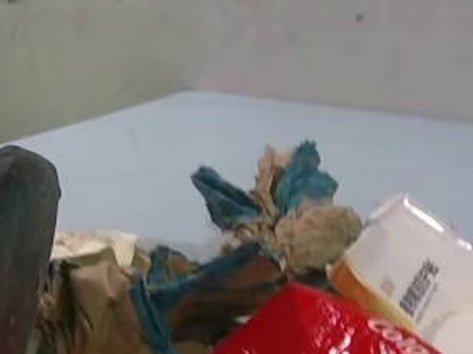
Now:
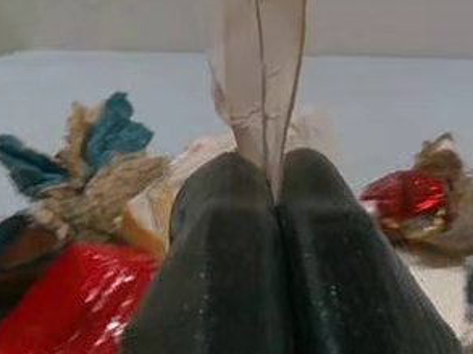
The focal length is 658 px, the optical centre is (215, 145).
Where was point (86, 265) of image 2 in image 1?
[305, 300]
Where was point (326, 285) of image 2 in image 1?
on the gripper
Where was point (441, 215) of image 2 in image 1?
out of view
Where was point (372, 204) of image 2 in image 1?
out of view
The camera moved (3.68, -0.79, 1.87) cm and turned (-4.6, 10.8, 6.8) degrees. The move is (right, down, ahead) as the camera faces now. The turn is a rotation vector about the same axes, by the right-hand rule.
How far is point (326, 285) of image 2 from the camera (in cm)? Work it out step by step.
Same point in image 1: it moves with the camera, so can't triangulate
Depth by eye ≈ 6.5 cm
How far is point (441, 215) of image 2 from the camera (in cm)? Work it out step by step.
Same point in image 1: out of view, so can't triangulate
Depth by eye ≈ 28.6 cm
